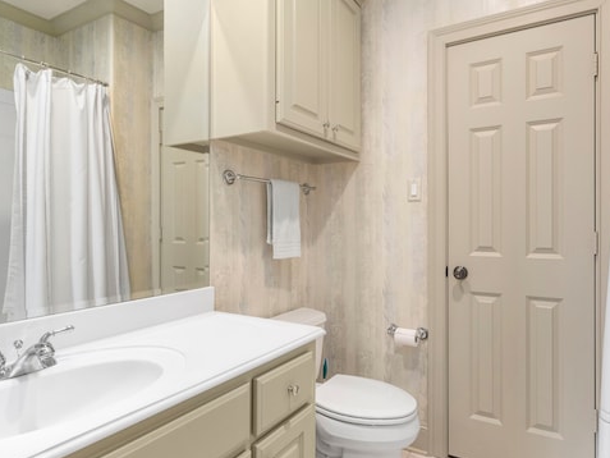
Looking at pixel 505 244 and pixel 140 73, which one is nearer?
pixel 140 73

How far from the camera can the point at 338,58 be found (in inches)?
71.5

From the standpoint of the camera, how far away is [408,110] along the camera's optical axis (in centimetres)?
193

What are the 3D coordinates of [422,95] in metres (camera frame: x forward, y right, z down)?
(1.88, 0.61, -0.69)

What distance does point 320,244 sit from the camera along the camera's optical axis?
7.32 ft

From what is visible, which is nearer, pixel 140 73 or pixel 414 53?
pixel 140 73

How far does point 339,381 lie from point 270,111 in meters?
1.23

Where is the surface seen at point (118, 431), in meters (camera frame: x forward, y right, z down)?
(0.70, -0.32, 0.35)

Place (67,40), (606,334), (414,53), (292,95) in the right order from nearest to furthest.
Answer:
(606,334) < (67,40) < (292,95) < (414,53)

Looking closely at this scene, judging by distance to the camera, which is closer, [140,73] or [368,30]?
[140,73]

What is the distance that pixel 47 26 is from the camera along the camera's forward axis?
3.67 feet

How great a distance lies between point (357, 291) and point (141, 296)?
45.2 inches

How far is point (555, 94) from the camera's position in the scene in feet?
5.10

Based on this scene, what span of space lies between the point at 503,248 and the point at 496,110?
0.65 metres

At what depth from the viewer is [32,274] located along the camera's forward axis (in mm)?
1104

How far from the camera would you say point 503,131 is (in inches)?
65.9

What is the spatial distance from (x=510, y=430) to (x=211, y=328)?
145 cm

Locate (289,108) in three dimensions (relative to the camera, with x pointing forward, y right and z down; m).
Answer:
(1.50, -0.06, -0.48)

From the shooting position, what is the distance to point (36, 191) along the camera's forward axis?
1.11 metres

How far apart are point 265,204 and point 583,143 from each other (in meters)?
1.44

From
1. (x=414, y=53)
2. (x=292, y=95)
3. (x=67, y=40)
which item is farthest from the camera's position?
(x=414, y=53)

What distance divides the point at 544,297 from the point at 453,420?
0.76 metres

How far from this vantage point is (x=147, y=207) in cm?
139
